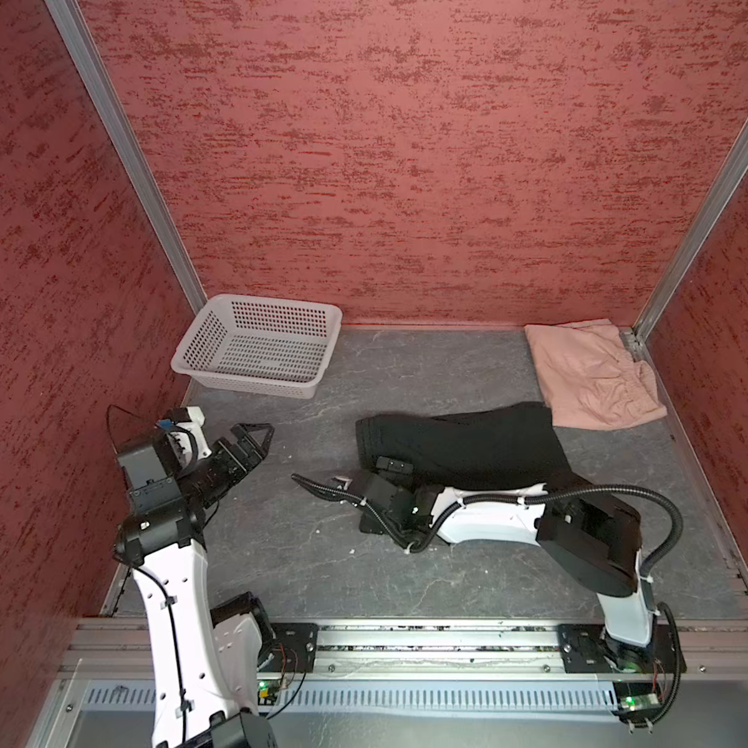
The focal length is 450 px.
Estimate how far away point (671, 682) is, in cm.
70.6
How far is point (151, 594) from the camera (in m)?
0.459
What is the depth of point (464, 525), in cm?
59.0
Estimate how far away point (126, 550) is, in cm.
48.7
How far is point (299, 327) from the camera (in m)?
1.183
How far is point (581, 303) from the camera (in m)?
1.208
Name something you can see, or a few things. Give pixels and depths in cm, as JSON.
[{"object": "white plastic basket", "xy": [276, 346], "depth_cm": 118.8}, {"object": "pink shorts", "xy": [589, 379], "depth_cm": 110.2}]
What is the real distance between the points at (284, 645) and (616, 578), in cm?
55.6
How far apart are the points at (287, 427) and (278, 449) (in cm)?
5.7
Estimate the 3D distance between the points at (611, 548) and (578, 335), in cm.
76.2
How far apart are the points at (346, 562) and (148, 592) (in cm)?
43.9
